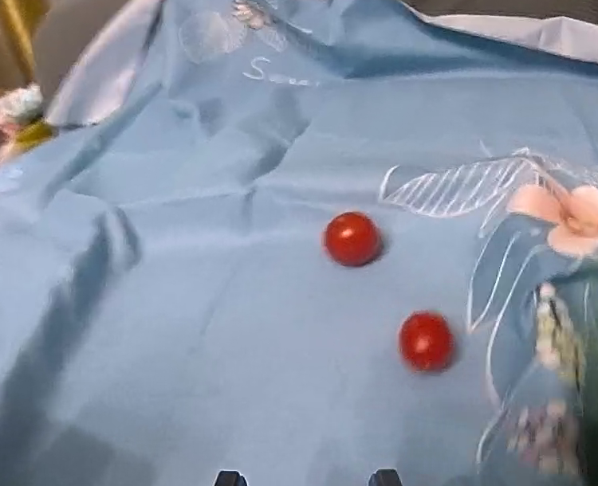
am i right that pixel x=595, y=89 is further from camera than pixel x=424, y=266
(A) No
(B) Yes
(B)
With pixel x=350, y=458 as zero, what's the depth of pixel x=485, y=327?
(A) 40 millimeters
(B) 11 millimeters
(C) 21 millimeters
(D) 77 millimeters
(A)
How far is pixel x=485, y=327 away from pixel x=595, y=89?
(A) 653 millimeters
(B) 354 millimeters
(B)
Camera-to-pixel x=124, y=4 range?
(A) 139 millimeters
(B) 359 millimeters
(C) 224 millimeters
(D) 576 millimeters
(D)
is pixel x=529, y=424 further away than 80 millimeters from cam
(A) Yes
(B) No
(A)
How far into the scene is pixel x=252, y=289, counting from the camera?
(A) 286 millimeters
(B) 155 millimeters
(A)
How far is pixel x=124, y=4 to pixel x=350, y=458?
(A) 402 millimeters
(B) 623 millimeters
(B)
